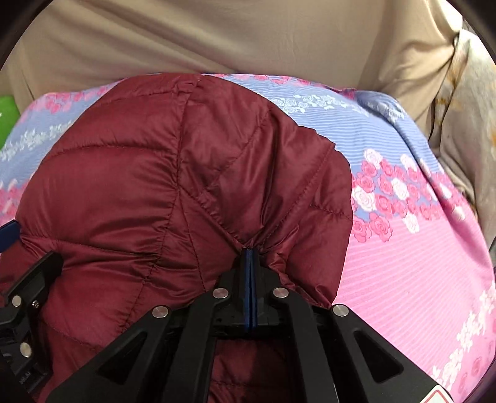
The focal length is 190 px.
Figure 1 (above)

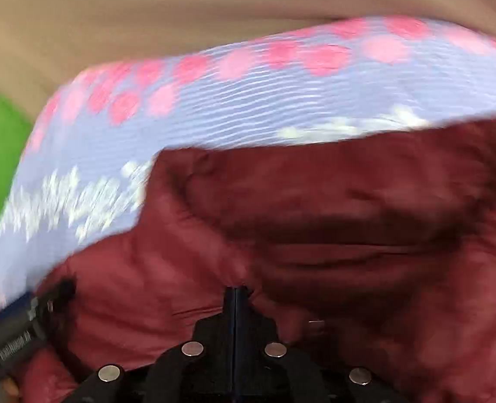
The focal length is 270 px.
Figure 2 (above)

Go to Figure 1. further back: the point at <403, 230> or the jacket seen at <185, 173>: the point at <403, 230>
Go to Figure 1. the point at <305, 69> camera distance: 0.348 meters
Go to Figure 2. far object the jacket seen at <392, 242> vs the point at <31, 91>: the point at <31, 91>
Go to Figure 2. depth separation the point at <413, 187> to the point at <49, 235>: 0.130 meters
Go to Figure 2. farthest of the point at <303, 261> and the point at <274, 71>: the point at <274, 71>
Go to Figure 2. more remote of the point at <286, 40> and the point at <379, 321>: the point at <286, 40>
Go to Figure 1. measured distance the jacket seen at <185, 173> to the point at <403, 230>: 0.247 meters
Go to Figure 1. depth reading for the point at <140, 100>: 0.136 meters
